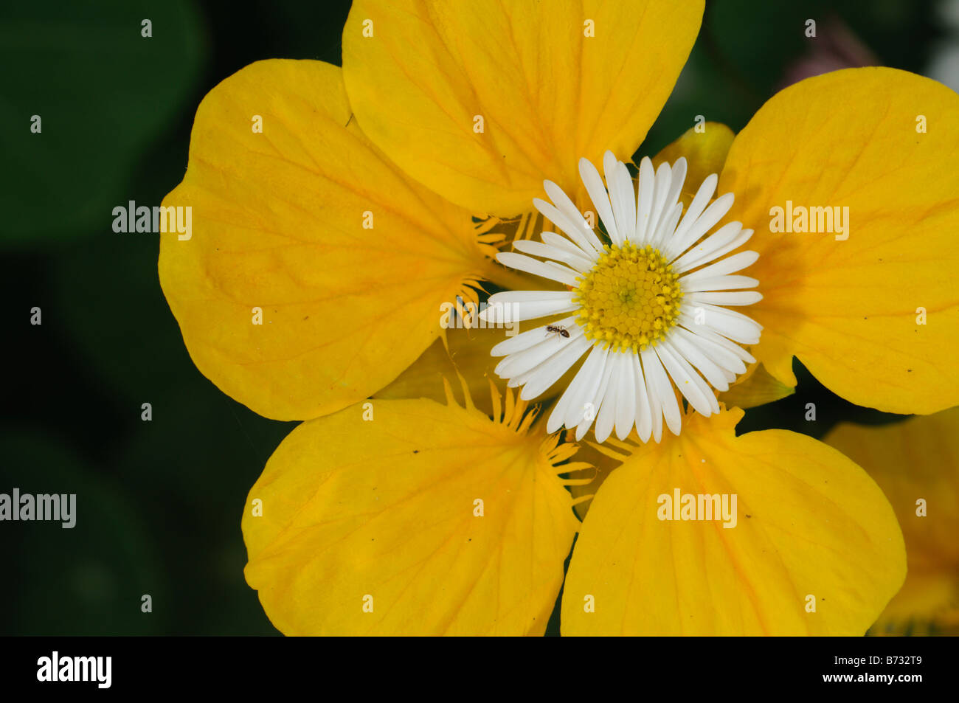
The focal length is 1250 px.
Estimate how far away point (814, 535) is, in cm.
9.1
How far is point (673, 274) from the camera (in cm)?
9.0
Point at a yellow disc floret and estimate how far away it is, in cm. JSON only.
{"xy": [628, 298], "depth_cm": 9.0}
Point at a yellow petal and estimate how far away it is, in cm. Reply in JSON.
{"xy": [306, 248], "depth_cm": 9.3}
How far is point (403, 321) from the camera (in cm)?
9.6
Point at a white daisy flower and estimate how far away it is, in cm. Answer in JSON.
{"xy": [630, 304], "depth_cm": 9.0}
